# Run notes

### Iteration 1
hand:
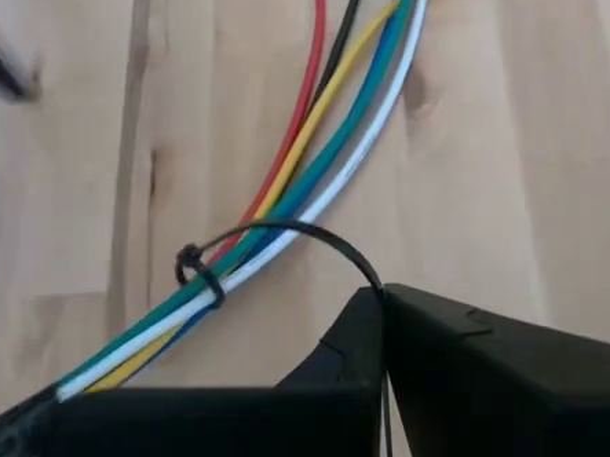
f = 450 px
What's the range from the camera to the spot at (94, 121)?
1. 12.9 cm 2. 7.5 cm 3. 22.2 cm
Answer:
3
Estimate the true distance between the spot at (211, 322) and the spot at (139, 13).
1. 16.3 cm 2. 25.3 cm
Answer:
1
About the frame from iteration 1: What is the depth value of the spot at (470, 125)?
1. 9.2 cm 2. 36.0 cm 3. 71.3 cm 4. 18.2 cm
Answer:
4

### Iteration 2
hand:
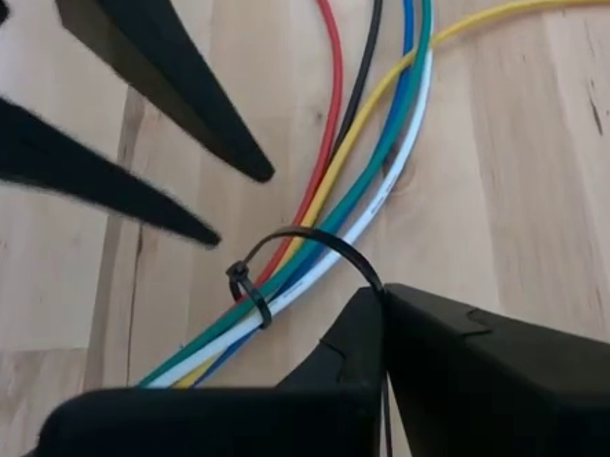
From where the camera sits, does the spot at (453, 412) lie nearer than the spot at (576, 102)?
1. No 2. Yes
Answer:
2
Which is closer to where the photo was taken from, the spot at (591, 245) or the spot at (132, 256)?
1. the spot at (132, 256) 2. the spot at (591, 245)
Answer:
2
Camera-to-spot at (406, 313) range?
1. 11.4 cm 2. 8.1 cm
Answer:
2

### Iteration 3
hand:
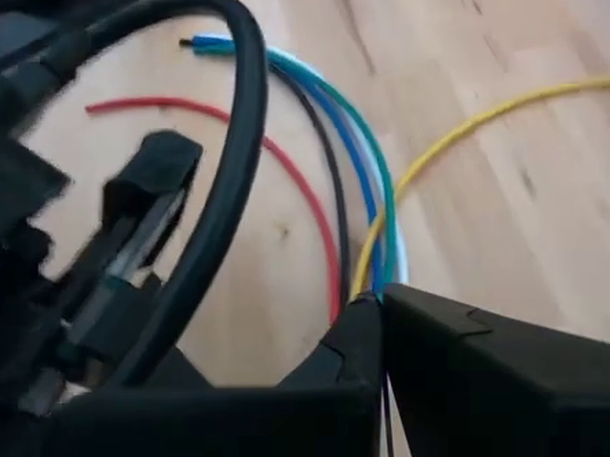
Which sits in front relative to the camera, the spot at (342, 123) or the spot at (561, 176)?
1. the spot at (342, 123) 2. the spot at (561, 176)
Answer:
2
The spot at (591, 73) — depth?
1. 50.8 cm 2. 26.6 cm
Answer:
2
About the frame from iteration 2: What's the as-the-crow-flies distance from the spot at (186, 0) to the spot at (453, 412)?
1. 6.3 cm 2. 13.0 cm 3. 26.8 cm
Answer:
3
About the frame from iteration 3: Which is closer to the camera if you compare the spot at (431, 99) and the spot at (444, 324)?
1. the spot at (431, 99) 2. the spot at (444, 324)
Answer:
2
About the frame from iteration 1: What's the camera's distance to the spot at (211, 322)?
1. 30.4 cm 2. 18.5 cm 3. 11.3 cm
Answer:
2
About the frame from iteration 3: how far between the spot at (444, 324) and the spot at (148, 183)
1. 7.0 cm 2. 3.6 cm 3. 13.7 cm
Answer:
3
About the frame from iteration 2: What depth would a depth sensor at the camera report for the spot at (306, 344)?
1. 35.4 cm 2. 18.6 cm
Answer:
2
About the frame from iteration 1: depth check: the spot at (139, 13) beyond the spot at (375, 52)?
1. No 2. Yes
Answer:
2
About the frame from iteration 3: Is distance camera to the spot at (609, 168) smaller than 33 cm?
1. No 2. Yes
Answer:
2
